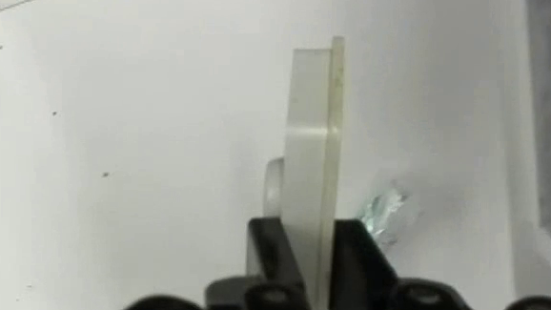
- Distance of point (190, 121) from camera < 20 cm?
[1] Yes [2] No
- [2]
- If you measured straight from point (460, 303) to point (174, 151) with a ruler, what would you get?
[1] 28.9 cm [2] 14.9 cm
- [1]
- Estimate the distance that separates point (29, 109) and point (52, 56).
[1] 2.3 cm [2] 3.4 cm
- [2]
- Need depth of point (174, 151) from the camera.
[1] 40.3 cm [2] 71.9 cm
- [1]
